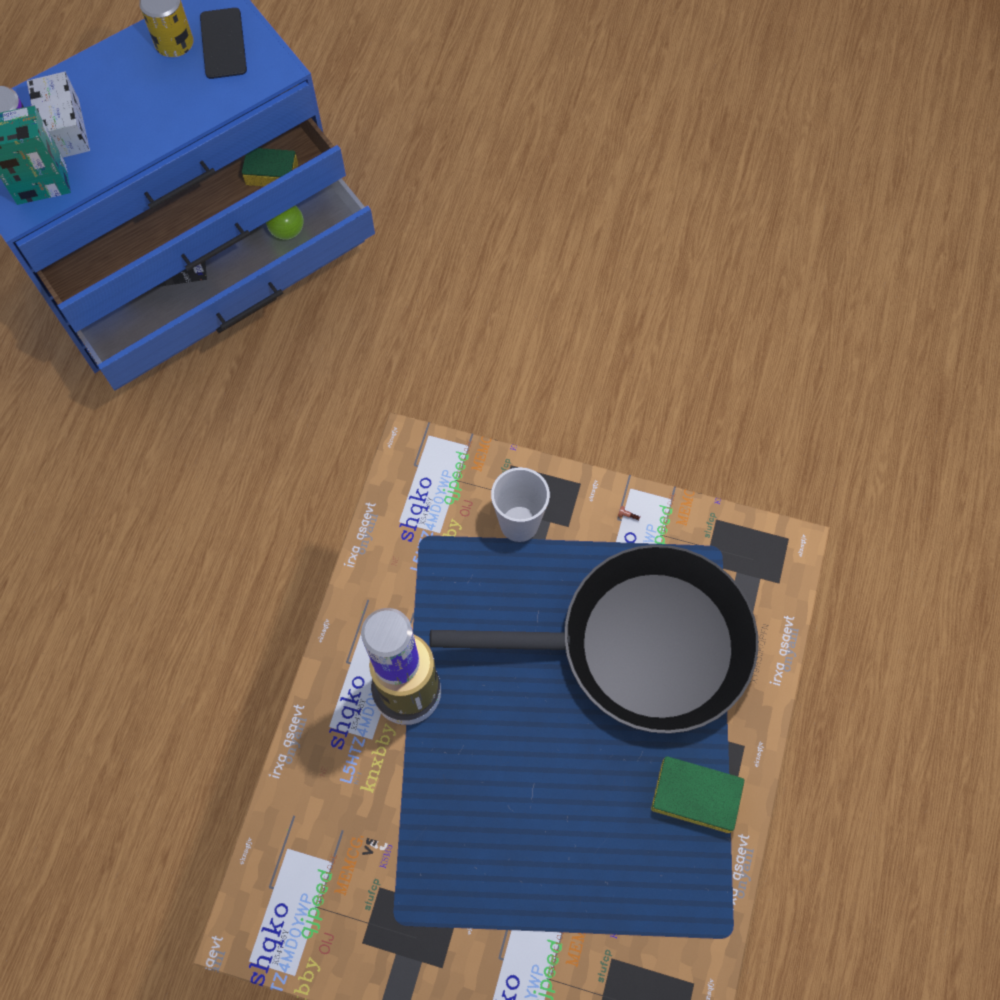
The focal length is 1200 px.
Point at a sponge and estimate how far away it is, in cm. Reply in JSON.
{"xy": [698, 794], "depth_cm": 143.4}
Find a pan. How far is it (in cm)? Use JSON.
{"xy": [648, 638], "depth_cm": 153.0}
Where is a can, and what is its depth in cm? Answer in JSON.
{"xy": [391, 645], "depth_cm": 124.5}
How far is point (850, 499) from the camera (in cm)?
246.4
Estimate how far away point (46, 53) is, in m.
2.899
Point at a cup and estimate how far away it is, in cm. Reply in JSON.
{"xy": [520, 502], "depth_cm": 158.5}
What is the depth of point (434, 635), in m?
1.459
